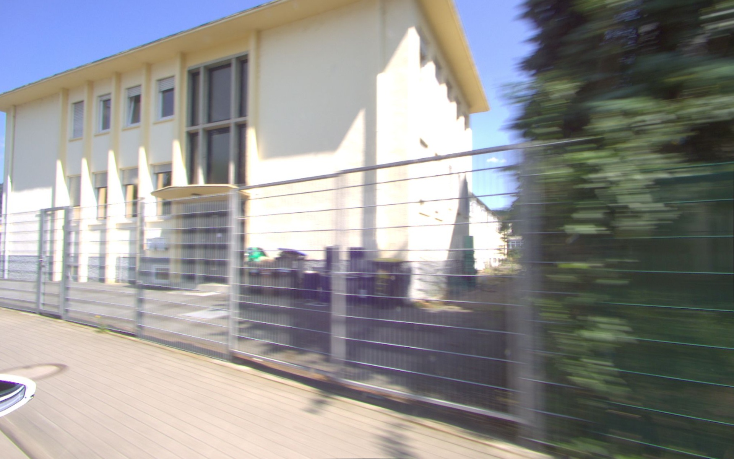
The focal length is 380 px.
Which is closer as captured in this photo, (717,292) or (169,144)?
(717,292)

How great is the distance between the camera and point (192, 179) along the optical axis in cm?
1179

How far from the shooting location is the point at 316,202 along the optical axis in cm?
962

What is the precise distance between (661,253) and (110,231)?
14986 millimetres

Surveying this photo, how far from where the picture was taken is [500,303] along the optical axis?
924 centimetres

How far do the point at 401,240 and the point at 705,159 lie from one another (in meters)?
5.82

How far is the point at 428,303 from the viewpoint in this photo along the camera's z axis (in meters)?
8.49

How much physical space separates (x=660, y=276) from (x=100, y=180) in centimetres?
1640

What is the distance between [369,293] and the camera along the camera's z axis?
837 cm

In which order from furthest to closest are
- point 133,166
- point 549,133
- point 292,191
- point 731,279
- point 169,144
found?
point 133,166 → point 169,144 → point 292,191 → point 549,133 → point 731,279

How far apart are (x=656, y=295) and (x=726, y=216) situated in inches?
21.8

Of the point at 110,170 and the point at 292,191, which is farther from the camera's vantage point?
the point at 110,170

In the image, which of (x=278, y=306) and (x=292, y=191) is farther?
(x=292, y=191)

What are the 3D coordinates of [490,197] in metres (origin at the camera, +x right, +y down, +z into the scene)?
(0.93, -0.28, 2.84)

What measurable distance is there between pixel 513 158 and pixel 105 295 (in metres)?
6.70

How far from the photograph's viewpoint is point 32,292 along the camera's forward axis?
782 centimetres

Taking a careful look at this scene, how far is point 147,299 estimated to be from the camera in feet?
18.6

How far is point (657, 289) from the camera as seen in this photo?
2.29m

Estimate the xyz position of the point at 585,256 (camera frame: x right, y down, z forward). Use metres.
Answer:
(1.49, 0.13, 2.56)

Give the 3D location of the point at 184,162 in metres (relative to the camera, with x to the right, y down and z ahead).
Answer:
(-5.72, -2.22, 11.73)

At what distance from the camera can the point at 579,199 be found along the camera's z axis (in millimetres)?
2533

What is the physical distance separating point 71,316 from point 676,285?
9.08 meters

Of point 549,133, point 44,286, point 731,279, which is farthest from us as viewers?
point 44,286
